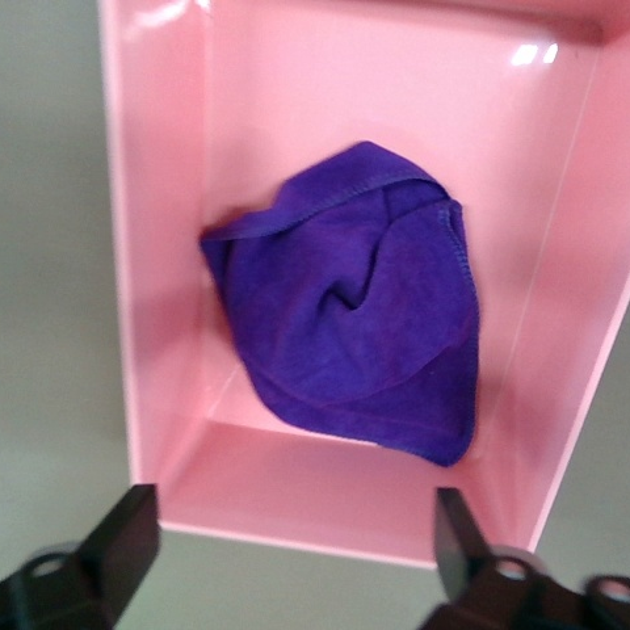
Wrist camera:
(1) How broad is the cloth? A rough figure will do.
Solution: About 16cm.
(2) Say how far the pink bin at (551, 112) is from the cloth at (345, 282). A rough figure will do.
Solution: About 16cm.
